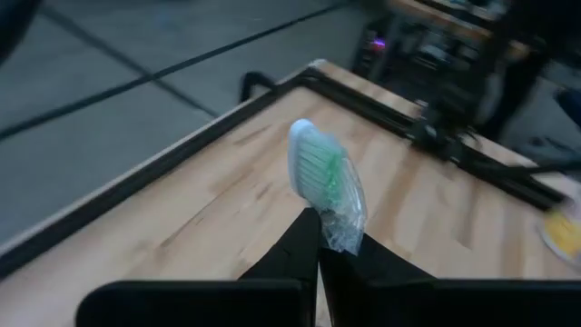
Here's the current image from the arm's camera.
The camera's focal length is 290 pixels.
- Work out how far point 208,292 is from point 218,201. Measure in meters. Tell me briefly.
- Somewhere around 0.46 metres.
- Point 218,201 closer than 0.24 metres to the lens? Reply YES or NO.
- NO
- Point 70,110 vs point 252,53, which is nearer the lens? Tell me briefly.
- Point 70,110, by the look of it.
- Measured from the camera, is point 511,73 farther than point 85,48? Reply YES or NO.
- NO
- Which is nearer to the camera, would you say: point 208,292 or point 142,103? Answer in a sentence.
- The nearer one is point 208,292.
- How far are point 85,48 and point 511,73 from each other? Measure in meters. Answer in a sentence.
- I'd say 2.94 metres.
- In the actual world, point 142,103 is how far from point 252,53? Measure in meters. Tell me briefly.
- 1.17 metres or so.
